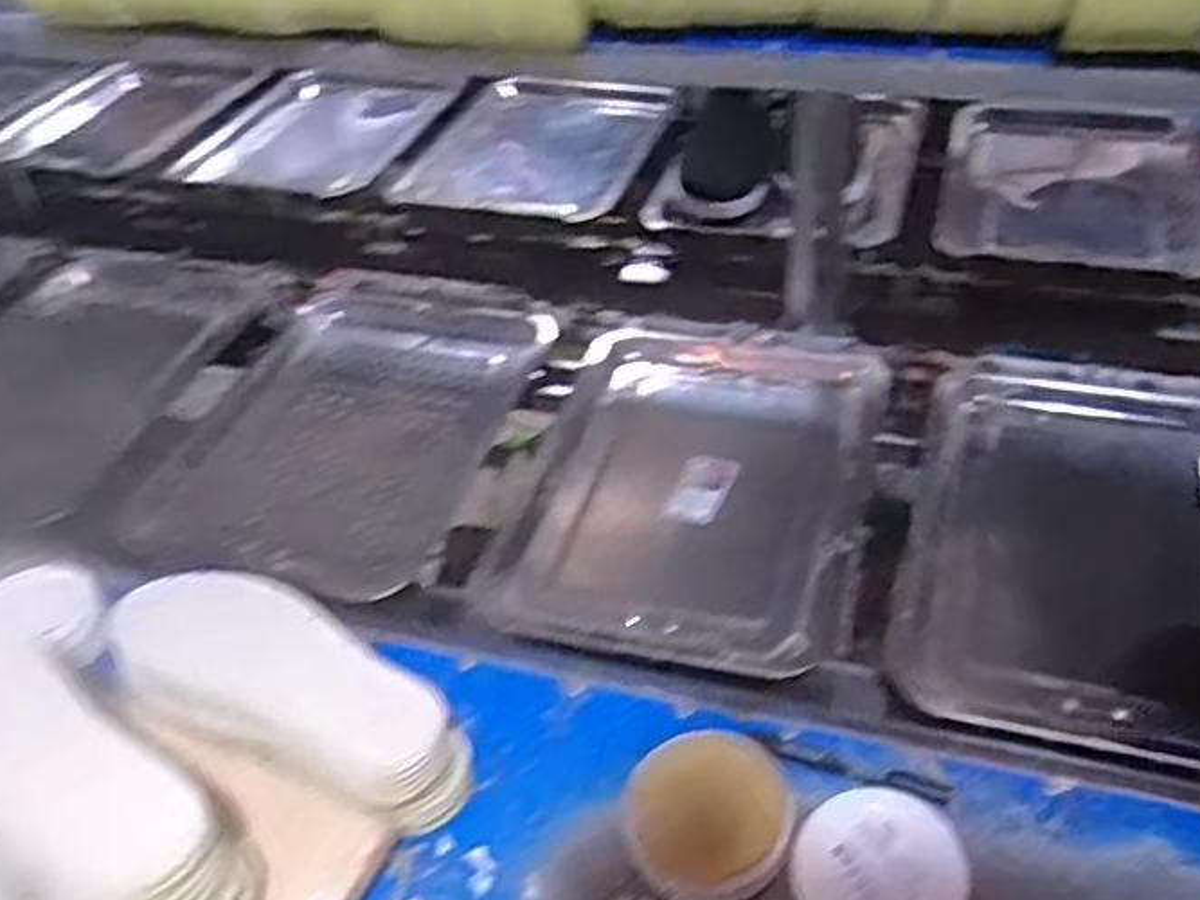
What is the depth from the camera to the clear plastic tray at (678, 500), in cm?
84.6
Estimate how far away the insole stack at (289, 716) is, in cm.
69.0
